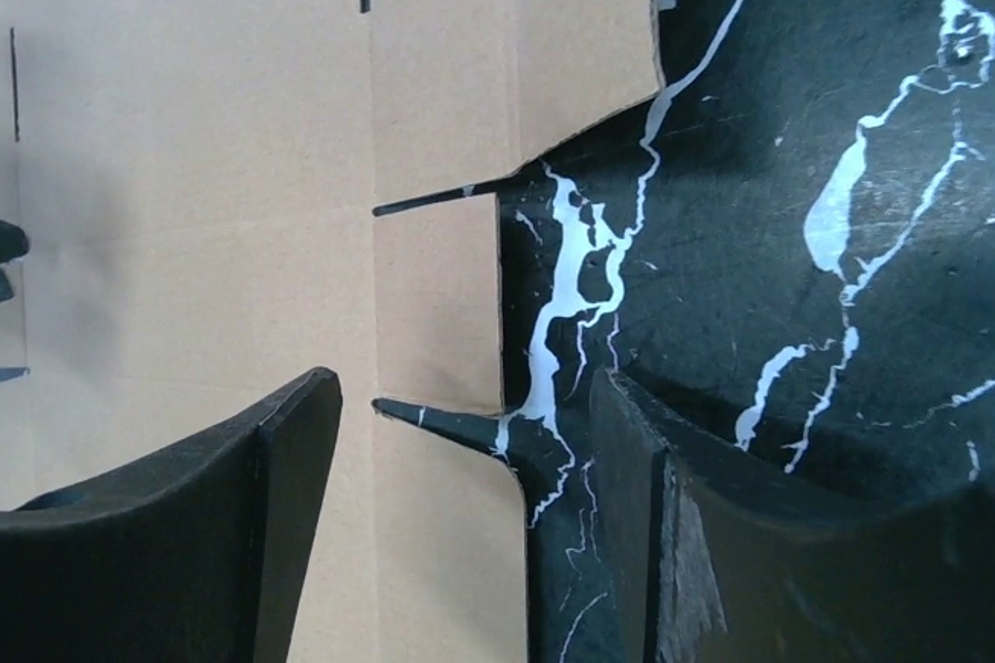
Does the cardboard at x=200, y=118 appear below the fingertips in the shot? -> No.
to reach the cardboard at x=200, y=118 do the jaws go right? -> No.
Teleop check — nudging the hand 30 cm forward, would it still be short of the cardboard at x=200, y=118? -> No.
